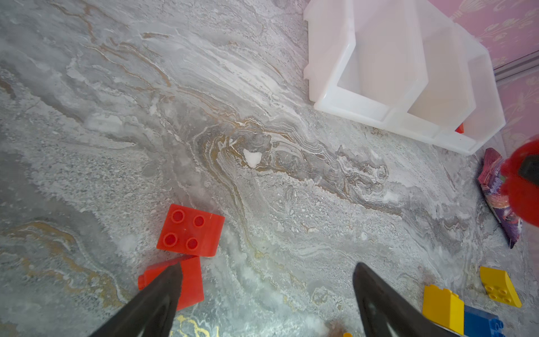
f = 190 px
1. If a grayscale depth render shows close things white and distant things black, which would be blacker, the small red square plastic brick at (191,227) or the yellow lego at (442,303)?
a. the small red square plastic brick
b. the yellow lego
b.
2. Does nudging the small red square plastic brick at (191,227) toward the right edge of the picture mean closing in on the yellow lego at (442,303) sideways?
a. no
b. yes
b.
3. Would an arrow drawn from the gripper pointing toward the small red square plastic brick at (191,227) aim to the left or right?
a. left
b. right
a.
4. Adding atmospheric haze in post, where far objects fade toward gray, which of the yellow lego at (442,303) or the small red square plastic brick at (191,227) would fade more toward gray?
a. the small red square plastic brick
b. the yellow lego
b.
